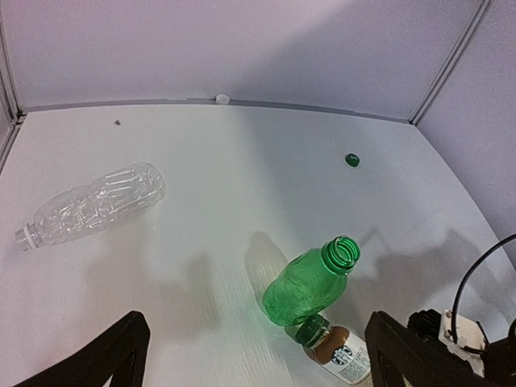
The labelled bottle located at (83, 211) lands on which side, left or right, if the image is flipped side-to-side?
right
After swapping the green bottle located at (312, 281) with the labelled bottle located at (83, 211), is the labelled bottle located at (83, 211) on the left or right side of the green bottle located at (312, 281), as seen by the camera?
right
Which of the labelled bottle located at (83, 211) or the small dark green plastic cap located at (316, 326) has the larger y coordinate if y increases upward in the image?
the labelled bottle
